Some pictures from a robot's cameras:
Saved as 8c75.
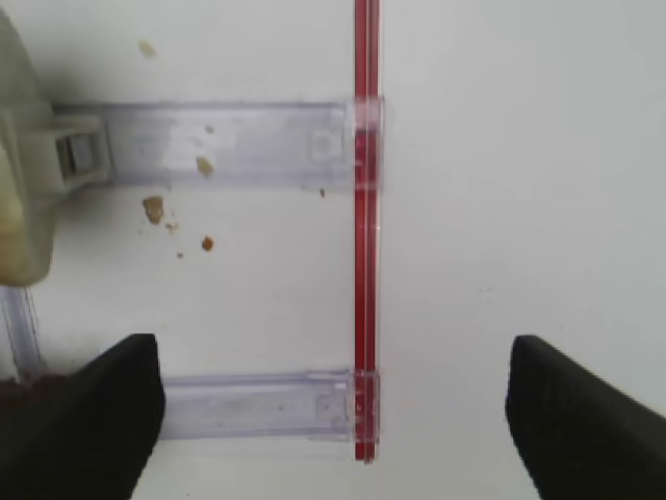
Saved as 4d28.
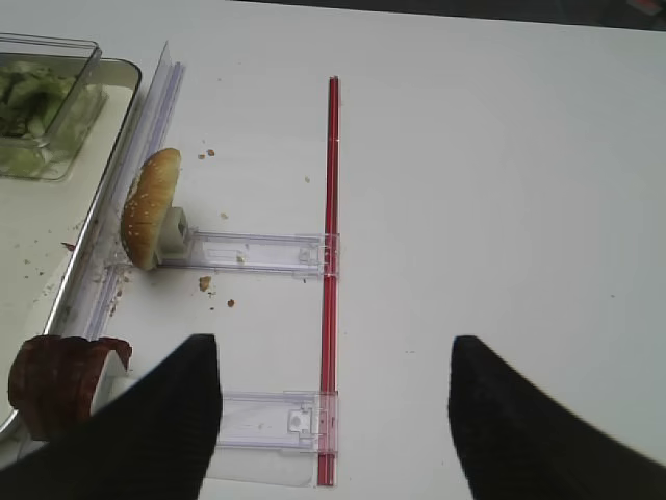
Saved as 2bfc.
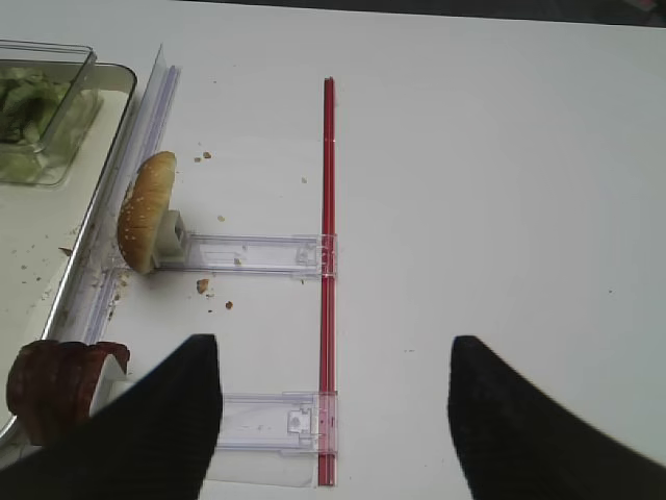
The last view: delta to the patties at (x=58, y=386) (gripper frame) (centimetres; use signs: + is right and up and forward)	(-15, -10, +13)
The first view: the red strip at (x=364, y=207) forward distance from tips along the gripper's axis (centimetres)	12
